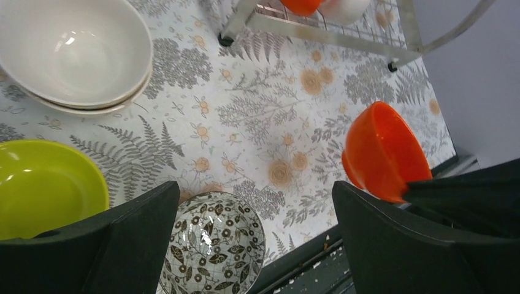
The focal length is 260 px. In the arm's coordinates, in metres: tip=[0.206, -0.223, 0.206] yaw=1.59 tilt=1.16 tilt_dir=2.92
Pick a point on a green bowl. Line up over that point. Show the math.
Green bowl: pixel (43, 184)
Where the gripper would land: (194, 194)
Offset right in the picture ≈ -0.134 m
Offset up in the picture ≈ 0.008 m
Picture right, in the arm's axes = (cos(yaw), sin(yaw)) = (cos(1.59), sin(1.59)) = (-0.019, 1.000)
Picture up, in the arm's axes = (-sin(yaw), cos(yaw)) = (-1.000, -0.019)
Move = offset right × picture right + offset up × picture up = -0.134 × (-0.019, 1.000) + 0.008 × (-1.000, -0.019) = (-0.005, -0.134) m
New position = tip + move = (0.206, -0.223) + (-0.005, -0.134) = (0.201, -0.357) m
Length of the move = √((-0.005)² + (-0.134)²) = 0.134 m
Already lined up (within 0.02 m)? 0.134 ≥ 0.02, so no
